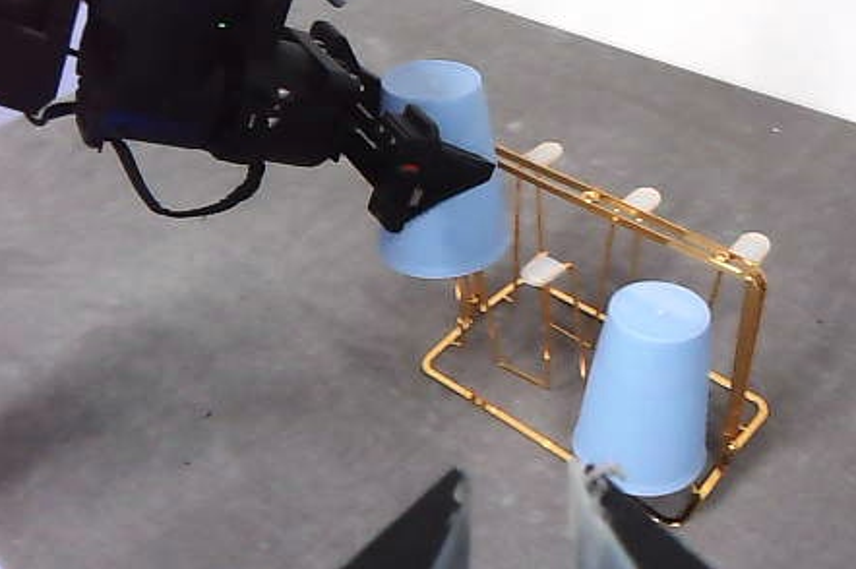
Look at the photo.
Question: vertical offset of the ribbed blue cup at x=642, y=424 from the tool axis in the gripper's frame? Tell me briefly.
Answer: The gripper should go 15.6 centimeters down.

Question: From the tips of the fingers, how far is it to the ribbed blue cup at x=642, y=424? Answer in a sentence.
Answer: From the fingertips, the distance to the ribbed blue cup at x=642, y=424 comes to 36.3 centimeters.

